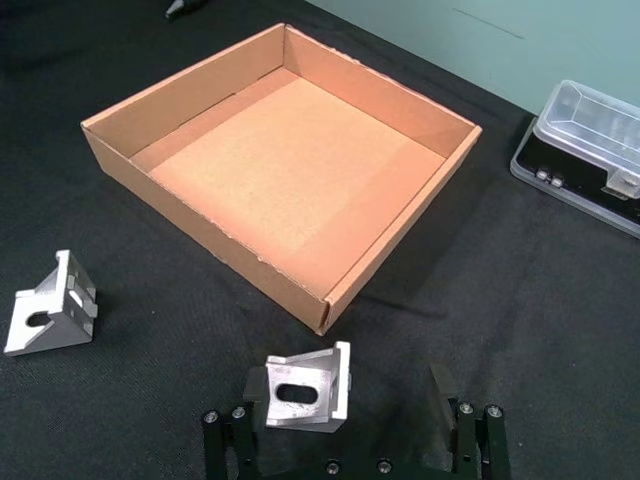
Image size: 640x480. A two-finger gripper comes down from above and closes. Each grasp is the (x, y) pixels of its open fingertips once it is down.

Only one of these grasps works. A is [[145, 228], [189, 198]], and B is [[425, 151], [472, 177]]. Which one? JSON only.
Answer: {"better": "A", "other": "off_balance"}

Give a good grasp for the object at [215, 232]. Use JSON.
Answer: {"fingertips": [[389, 213], [424, 235]]}

